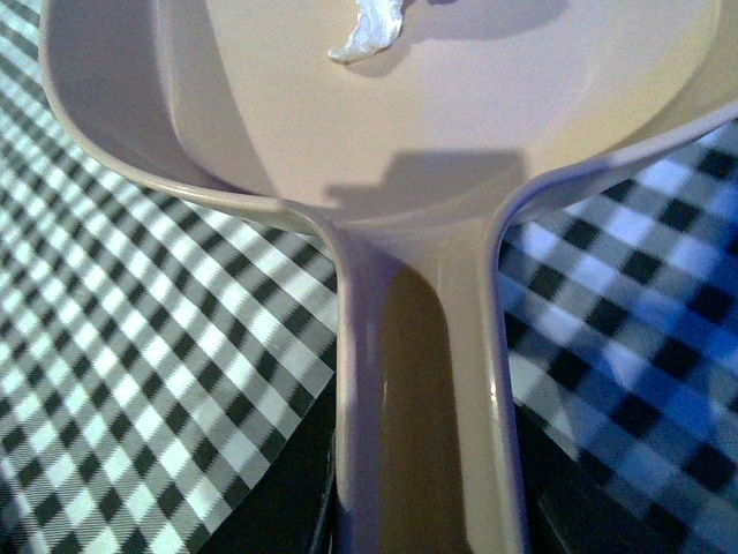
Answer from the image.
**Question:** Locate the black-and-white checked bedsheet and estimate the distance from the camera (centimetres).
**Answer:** (128, 382), 19.4 centimetres

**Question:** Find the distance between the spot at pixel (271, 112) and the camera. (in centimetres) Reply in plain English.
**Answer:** It's roughly 16.8 centimetres from the lens.

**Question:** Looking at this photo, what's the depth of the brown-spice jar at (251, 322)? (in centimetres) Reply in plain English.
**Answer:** This image doesn't seem to have a brown-spice jar in it.

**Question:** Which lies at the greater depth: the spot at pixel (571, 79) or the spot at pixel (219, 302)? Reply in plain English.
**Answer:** The spot at pixel (219, 302).

